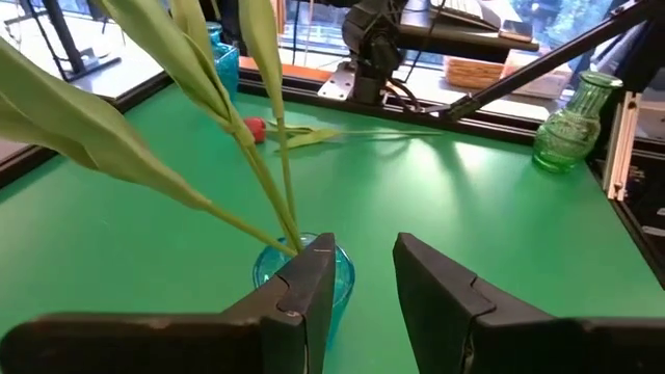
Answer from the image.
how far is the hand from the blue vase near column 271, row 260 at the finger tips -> 13.7cm
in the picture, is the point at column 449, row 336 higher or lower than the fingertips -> Lower
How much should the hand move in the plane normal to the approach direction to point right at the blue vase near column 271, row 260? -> Left by 5.4cm, then down by 6.9cm
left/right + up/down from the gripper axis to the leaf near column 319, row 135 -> Left by 3.5cm, then down by 4.0cm
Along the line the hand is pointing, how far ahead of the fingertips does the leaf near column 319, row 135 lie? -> 40.6cm
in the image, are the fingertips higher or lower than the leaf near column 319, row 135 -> Lower
